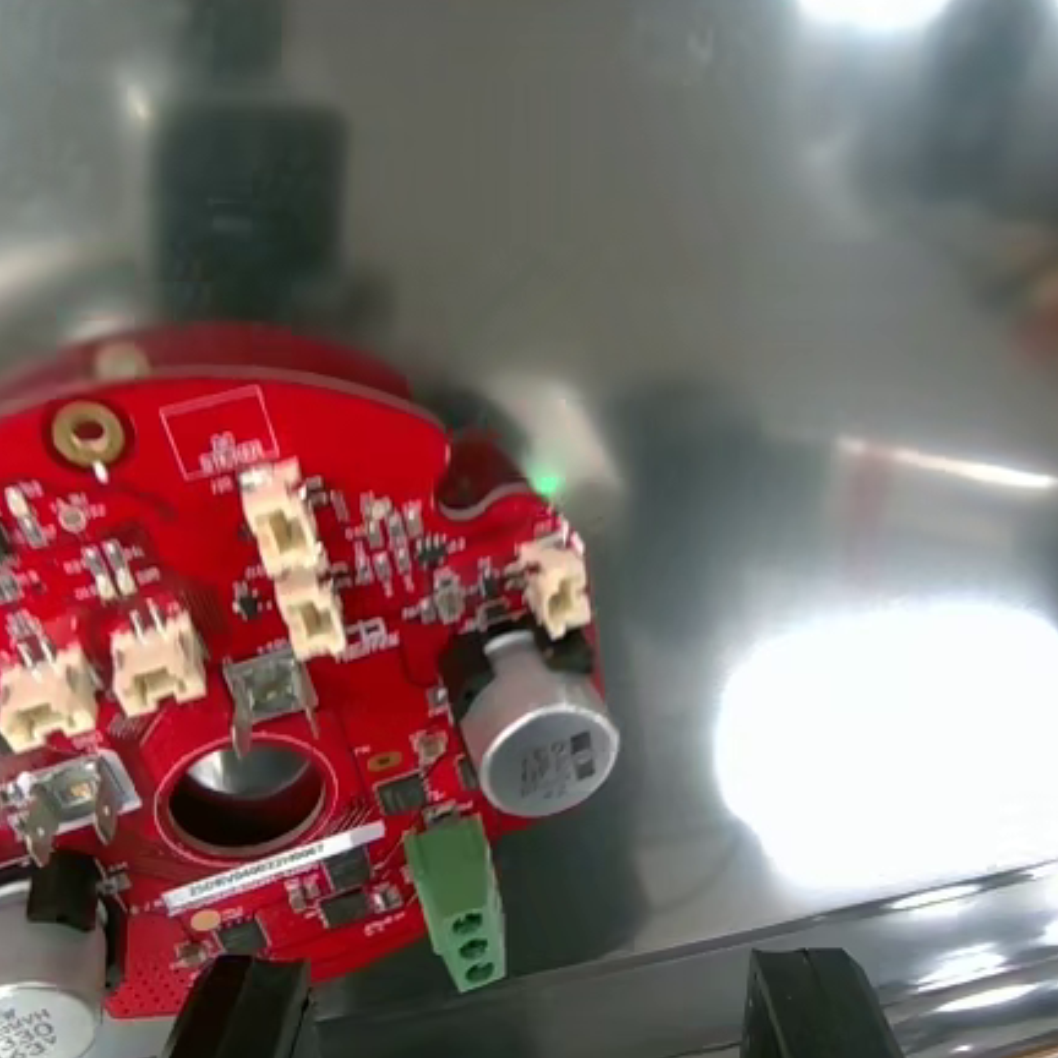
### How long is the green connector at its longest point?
2.1 centimetres

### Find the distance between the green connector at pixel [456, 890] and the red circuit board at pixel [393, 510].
5.0 centimetres

